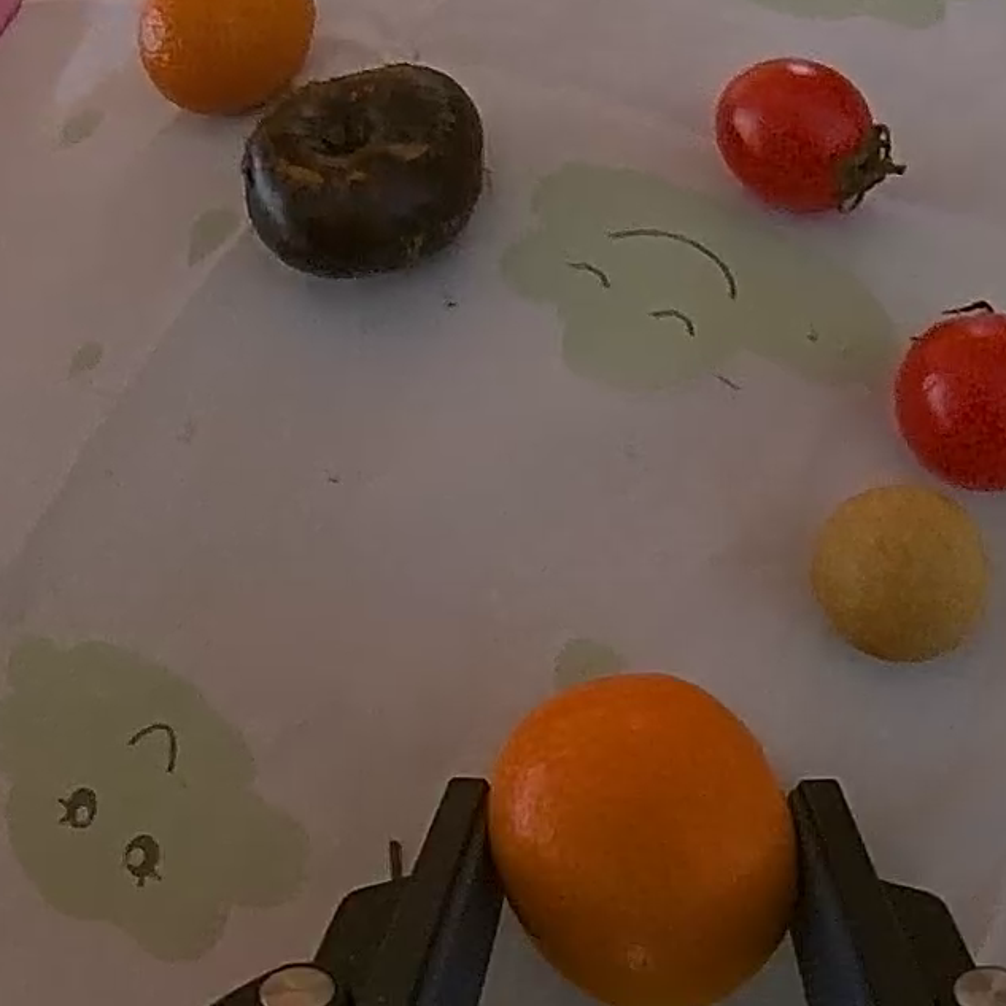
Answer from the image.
To push the small red fruit at (982, 386) closer to the orange at (639, 824), which way in the camera image should the gripper shove it, left or right?
a. right b. left
Answer: b. left
If I poke the left side of the orange at (639, 824), as seen in the image, does it move closer to the small yellow fruit at (895, 558)?
a. no b. yes
Answer: b. yes
Which side edge of the frame is the small yellow fruit at (895, 558) closest to: right or left?
a. right b. left
Answer: a. right
Cutting the print down the middle and keeping only the left piece, would you still have most of the small red fruit at (982, 386)?
a. yes b. no
Answer: b. no
